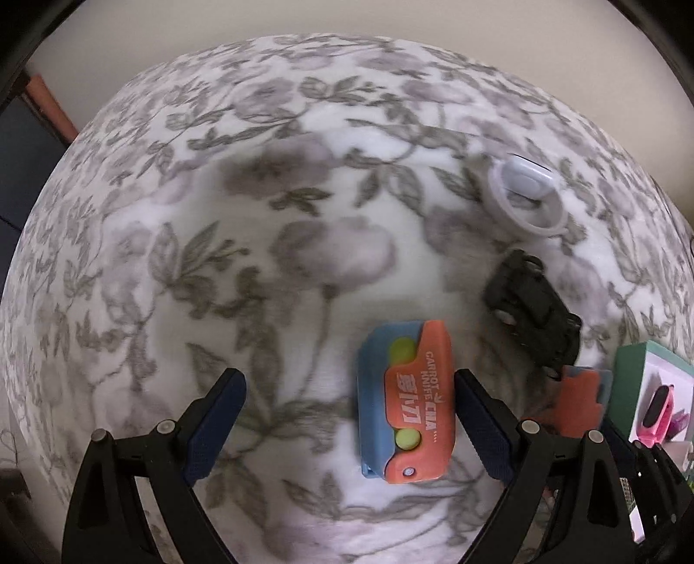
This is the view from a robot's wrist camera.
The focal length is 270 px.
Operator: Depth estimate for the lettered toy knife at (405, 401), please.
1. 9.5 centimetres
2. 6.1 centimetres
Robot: 1.
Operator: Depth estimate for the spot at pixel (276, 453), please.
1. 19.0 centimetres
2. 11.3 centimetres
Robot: 2.
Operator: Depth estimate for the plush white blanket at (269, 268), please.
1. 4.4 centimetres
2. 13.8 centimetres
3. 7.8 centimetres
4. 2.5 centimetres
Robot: 2.
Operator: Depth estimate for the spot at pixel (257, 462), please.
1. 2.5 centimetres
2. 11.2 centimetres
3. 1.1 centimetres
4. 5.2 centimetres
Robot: 2.
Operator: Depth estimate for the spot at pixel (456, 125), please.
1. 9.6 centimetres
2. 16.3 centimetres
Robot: 2.
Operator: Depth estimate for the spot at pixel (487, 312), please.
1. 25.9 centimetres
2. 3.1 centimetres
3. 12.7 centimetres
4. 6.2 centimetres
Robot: 3.
